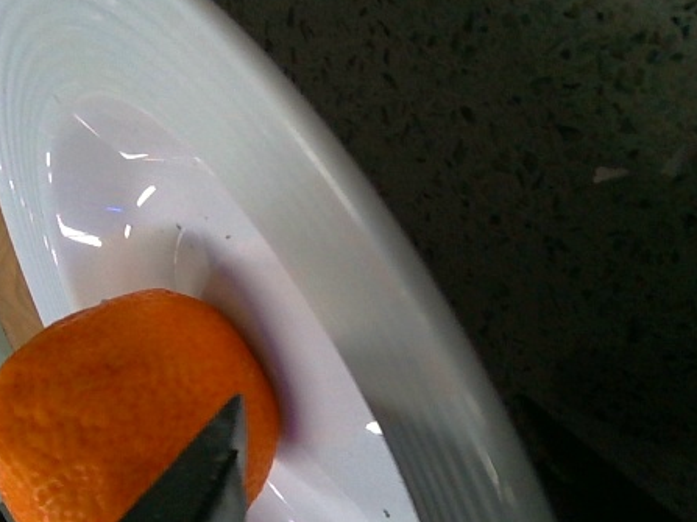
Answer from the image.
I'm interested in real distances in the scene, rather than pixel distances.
direct distance the point at [382, 399]–the point at [24, 398]	10 centimetres
direct distance the point at [612, 33]–the point at [117, 412]	11 centimetres
direct distance the point at [197, 66]–the point at [42, 430]	9 centimetres
camera depth of the point at [382, 399]	8 centimetres
sensor-to-point at [24, 398] distance	13 centimetres
greater camera distance (the point at [612, 33], the point at [117, 412])	the point at [117, 412]
the point at [42, 430] depth (from camera)	13 centimetres
